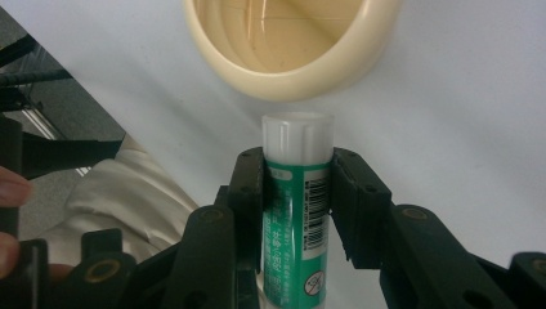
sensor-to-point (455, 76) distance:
17.8 cm
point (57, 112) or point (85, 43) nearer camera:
point (85, 43)
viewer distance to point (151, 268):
6.1 cm
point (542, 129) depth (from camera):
17.0 cm
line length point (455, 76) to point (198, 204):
23.5 cm
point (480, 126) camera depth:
18.0 cm
